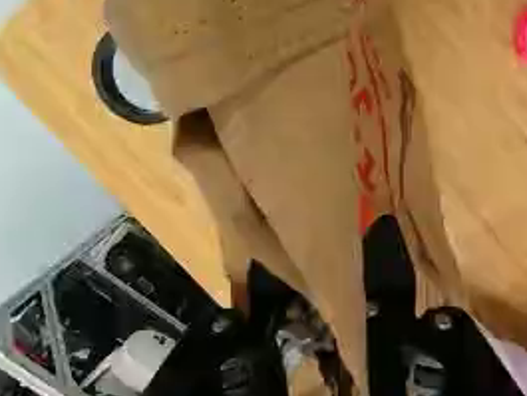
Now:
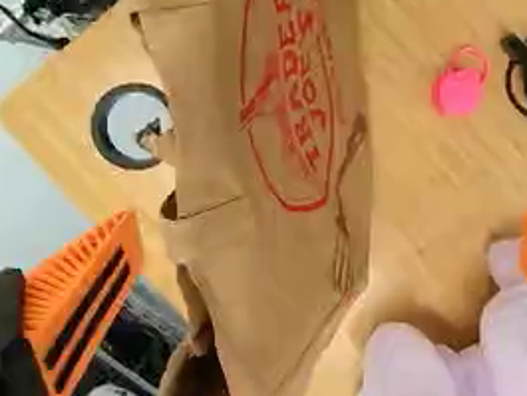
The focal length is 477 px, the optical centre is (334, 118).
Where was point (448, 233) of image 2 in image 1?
[524, 208]
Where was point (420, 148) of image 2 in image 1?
[495, 102]
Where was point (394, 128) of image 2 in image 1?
[463, 77]
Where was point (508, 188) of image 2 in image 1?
out of view
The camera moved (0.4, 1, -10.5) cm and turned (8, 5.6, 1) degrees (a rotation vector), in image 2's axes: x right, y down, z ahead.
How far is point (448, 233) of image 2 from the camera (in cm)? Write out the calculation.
Match in image 1: (524, 208)
Lens distortion: small
With the camera's turn undone = (524, 208) rotated by (-8, -5.6, -1) degrees = (480, 272)
Shift in y = 272 - 233 = 39 px
Pixels from centre = 272 - 118 = 154 px
Depth = (focal length * move down - pixels from centre * move ahead) / shift = (477 * 1 - 154 * (-10.5)) / 39 = (477 - (-1617)) / 39 = 2094 / 39 = 53.7 cm
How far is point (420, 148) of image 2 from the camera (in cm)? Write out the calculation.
Match in image 1: (495, 102)
Lens distortion: small
With the camera's turn undone = (495, 102) rotated by (-8, -5.6, -1) degrees = (445, 166)
Shift in x = 445 - 420 = 25 px
Pixels from centre = 445 - 334 = 111 px
Depth = (focal length * move right - pixels from centre * move ahead) / shift = (477 * 0.4 - 111 * (-10.5)) / 25 = (190.8 - (-1165.5)) / 25 = 1356.3 / 25 = 54.3 cm
